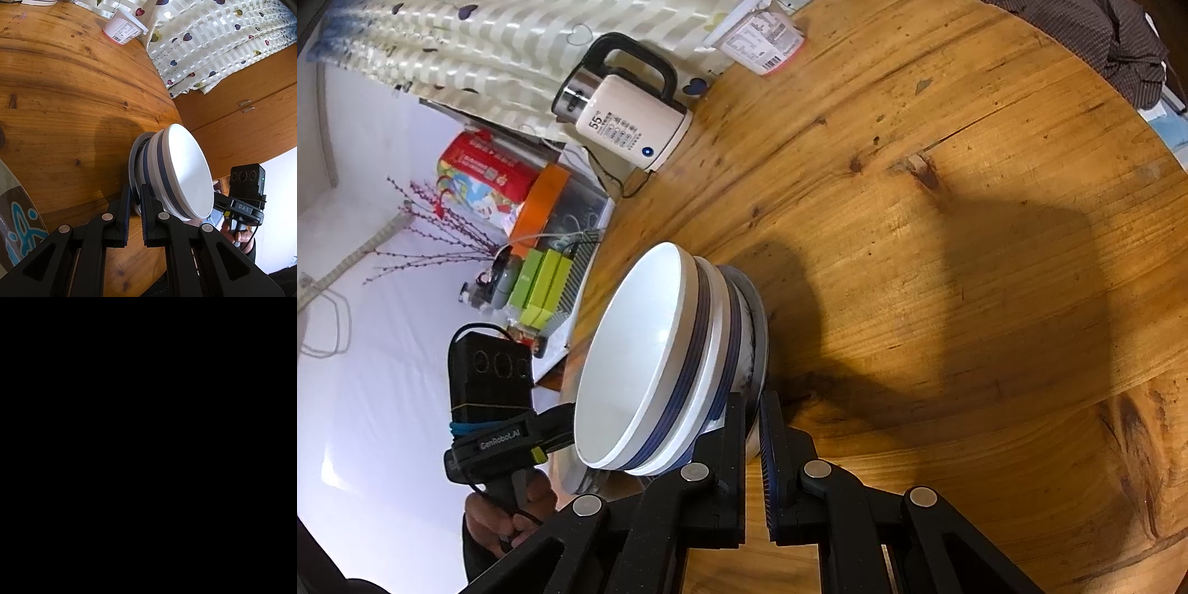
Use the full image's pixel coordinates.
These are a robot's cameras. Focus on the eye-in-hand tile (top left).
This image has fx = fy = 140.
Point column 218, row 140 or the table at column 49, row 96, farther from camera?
point column 218, row 140
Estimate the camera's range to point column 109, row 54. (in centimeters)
25.4cm
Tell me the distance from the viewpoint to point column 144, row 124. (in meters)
0.253m
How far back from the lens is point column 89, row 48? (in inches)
8.1in
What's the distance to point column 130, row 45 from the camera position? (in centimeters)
39.1cm
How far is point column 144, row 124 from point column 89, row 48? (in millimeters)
191mm
